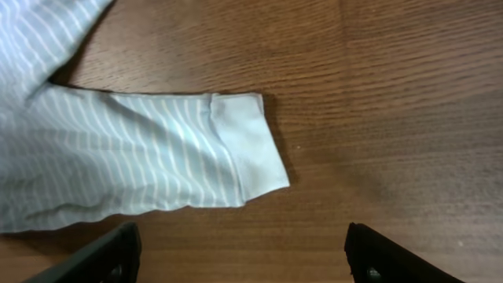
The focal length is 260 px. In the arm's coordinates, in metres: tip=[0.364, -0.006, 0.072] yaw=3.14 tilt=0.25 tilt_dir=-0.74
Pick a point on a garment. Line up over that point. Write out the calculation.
Garment: at (108, 153)
Where the gripper would land: (272, 160)
Gap right in the image ≈ -0.132 m
Gap up in the image ≈ -0.005 m (measured in the arm's xy plane; from this camera angle, the point appears above the landing spot)
Image right, in the arm's axes = (cos(yaw), sin(yaw)) = (cos(3.14), sin(3.14)) = (-1.000, 0.002)
Image up, in the arm's axes = (-sin(yaw), cos(yaw)) = (-0.002, -1.000)
Move = gap right × image right + gap up × image up = -0.132 × (-1.000, 0.002) + (-0.005) × (-0.002, -1.000) = (0.132, 0.005) m
Goal = tip + move = (0.364, -0.006) + (0.132, 0.005) = (0.496, -0.001) m
Length of the move = √(0.132² + 0.005²) = 0.132 m
Lined up before the move (within 0.02 m)? 0.132 ≥ 0.02, so no
